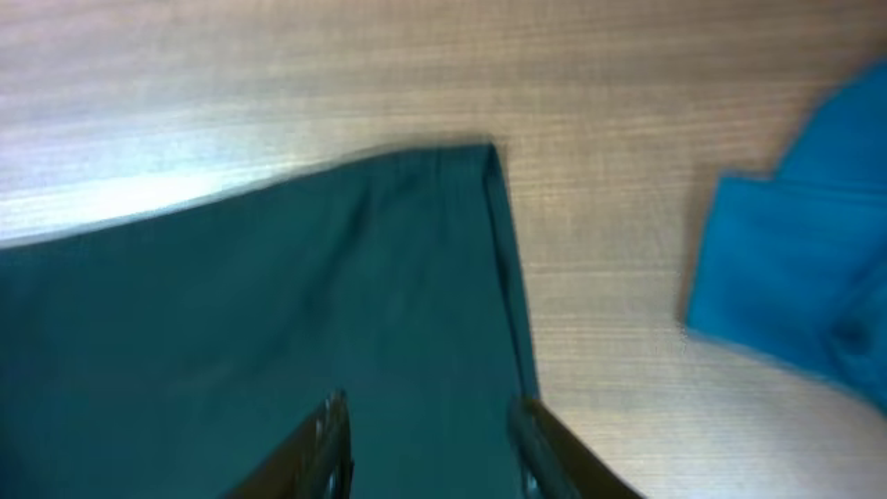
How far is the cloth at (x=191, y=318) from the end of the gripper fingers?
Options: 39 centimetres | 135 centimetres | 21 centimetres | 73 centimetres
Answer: 21 centimetres
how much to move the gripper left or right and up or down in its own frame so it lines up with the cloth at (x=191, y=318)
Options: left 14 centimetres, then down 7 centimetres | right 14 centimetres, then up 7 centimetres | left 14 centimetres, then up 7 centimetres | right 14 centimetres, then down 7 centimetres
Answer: left 14 centimetres, then down 7 centimetres
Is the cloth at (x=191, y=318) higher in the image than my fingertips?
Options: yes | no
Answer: yes
